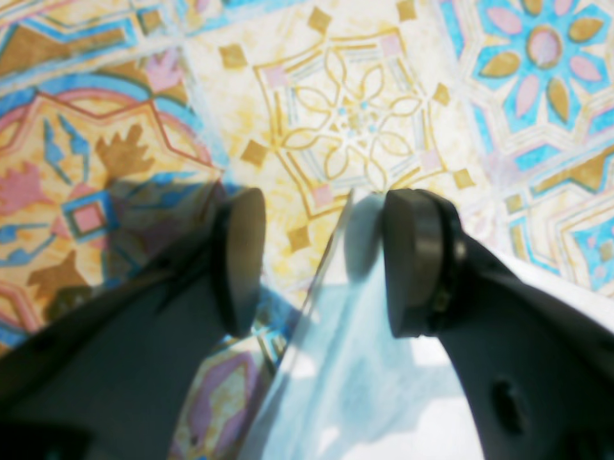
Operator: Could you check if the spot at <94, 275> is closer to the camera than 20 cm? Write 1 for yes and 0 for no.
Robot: 1
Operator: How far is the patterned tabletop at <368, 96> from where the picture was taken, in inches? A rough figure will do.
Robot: 4 in.
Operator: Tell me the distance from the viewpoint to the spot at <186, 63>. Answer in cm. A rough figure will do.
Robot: 10 cm.
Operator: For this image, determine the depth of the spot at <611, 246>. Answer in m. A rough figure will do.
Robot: 0.12 m.
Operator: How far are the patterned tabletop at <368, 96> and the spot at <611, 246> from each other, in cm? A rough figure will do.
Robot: 11 cm.
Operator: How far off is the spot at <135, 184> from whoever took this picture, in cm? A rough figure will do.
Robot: 10 cm.
